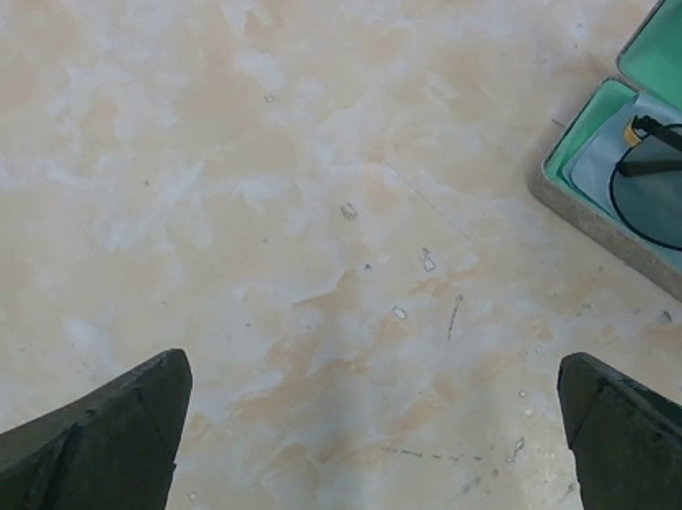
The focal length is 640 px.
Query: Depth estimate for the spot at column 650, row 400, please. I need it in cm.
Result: about 10.7 cm
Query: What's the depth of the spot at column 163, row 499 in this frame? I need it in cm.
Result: about 13.3 cm
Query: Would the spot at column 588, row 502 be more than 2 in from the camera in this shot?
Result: yep
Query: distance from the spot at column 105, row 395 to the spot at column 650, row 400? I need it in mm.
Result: about 97 mm
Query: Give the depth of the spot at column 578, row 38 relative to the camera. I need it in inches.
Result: about 11.9 in
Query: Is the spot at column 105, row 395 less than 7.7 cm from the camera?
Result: nope
